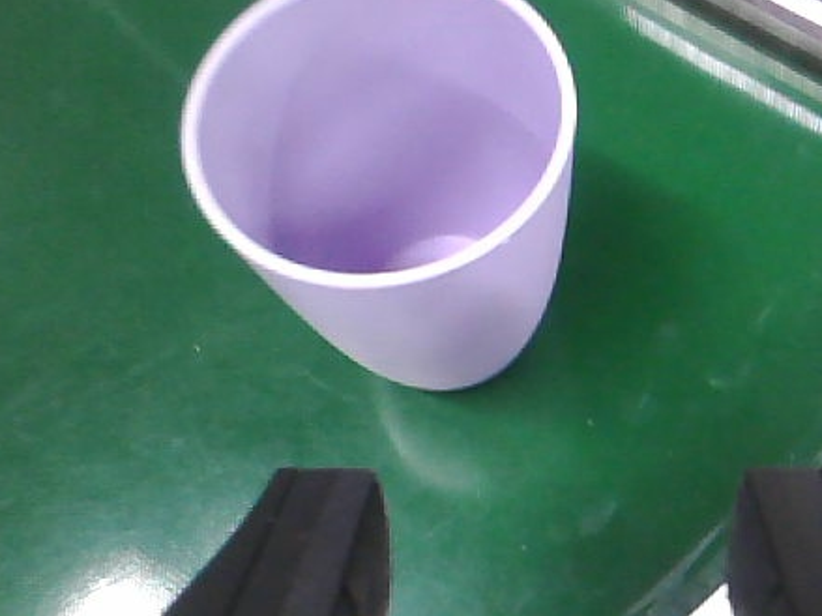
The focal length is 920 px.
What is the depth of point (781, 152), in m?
0.295
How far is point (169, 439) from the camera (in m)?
0.264
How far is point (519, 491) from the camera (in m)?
0.253
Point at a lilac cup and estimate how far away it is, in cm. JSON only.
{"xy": [379, 120], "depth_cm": 23.3}
